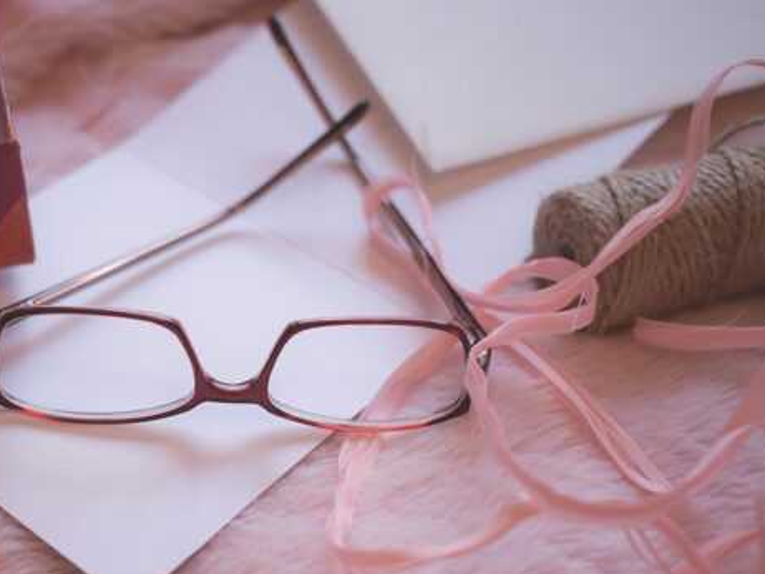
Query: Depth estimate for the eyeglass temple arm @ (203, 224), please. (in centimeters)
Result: 37.7
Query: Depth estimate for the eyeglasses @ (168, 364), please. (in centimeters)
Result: 35.2
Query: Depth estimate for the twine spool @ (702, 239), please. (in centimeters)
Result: 33.8
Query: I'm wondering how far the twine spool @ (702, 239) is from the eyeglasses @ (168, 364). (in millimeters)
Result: 145
